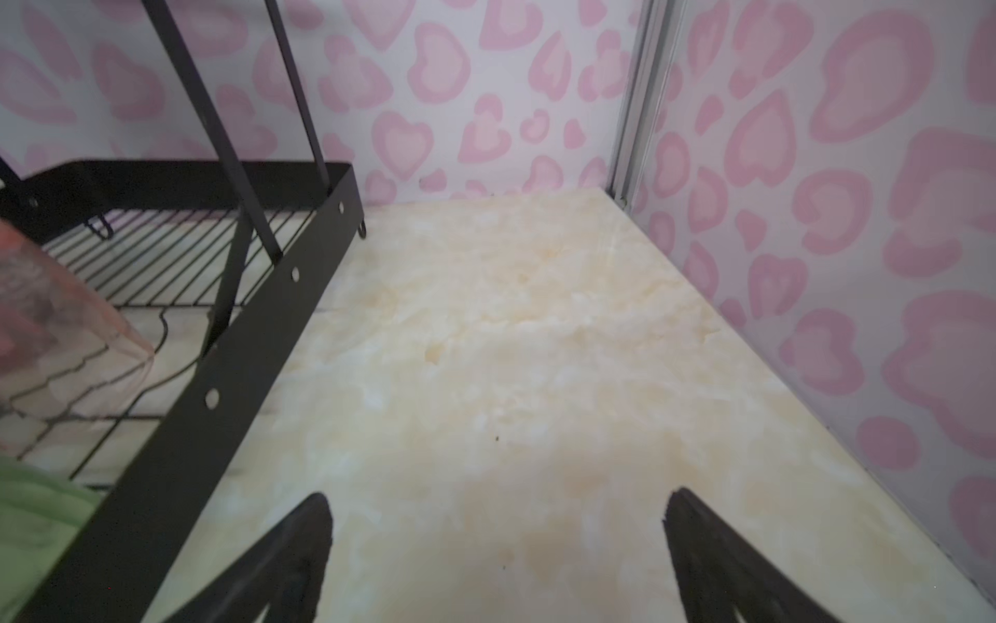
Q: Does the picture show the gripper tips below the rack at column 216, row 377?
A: yes
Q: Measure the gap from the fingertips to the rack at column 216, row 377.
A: 0.158 m
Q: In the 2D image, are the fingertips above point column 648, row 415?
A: no
